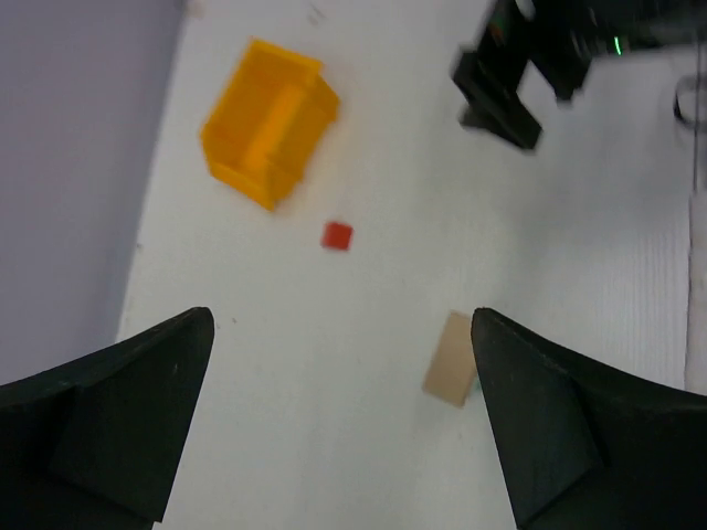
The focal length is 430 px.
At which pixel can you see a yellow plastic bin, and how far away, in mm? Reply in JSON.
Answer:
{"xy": [268, 122], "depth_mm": 602}

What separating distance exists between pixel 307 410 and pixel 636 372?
0.341 meters

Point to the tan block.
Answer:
[451,359]

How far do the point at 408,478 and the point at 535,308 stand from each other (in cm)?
21.9

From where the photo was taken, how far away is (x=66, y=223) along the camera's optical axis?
0.597m

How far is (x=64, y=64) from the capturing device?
0.581 meters

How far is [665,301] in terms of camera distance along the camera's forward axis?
392 millimetres

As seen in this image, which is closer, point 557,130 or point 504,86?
point 504,86

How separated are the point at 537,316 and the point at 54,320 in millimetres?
622

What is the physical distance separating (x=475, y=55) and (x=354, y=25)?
15.63 inches

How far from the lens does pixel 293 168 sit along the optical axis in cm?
53.3

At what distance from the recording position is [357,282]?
511 mm

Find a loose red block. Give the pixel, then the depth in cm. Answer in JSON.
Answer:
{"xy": [337, 235], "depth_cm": 52.5}

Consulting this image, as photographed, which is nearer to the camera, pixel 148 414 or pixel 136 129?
pixel 148 414

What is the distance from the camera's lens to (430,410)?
45.1cm

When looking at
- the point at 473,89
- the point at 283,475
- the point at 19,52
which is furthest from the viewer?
the point at 19,52

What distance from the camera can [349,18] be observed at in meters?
0.597

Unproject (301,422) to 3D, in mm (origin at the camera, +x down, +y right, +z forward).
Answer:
(180, -70, 503)

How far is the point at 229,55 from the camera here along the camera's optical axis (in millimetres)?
660

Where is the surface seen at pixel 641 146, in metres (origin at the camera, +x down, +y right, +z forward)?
(-0.122, 0.281, 0.426)
